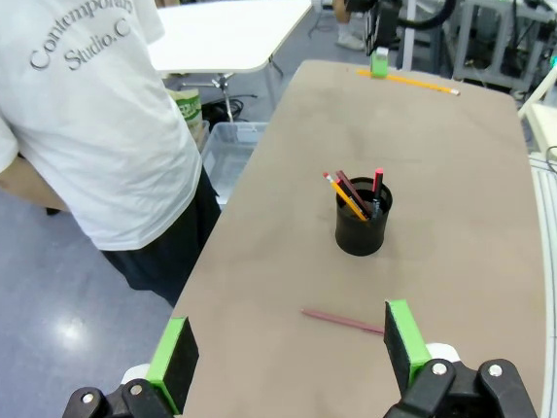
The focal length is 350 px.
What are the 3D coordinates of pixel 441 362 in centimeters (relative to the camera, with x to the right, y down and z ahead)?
(5.0, 4.6, 9.2)

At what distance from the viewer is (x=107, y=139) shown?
1.815 feet

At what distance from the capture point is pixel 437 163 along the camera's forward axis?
659 mm

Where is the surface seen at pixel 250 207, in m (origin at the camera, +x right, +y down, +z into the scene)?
(-0.052, -0.003, 0.646)

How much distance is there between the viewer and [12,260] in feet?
6.026

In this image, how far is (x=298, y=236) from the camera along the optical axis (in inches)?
23.44

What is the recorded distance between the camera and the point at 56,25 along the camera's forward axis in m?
0.397

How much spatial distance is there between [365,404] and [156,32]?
0.793 meters

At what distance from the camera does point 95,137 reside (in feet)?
1.751

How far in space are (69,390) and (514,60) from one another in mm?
3467

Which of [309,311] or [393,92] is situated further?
[393,92]

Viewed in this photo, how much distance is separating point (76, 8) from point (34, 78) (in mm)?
124

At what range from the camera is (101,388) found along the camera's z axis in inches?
52.35

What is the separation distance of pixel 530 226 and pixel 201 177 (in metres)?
0.768

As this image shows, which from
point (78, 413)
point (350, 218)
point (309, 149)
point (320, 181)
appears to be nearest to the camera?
point (78, 413)

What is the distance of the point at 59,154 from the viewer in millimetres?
521

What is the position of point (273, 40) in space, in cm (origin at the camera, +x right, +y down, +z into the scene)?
(-1.7, -54.3, 105.0)

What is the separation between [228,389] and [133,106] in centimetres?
49.1

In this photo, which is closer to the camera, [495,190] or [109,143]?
[109,143]

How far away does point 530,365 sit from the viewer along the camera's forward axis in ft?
1.317

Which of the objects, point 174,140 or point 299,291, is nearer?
point 299,291

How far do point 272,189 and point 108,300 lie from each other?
1.365 m

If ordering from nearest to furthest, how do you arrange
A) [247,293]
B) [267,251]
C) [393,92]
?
[247,293] → [267,251] → [393,92]
